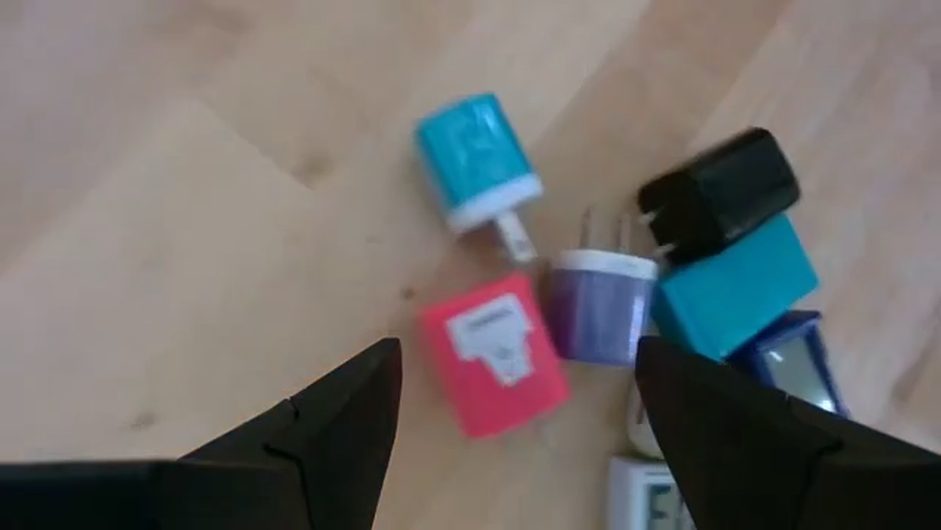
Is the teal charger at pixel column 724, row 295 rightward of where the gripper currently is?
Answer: yes
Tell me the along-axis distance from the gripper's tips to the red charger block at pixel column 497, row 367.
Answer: 1.7 cm
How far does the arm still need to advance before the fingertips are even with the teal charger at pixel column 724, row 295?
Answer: 6.0 cm
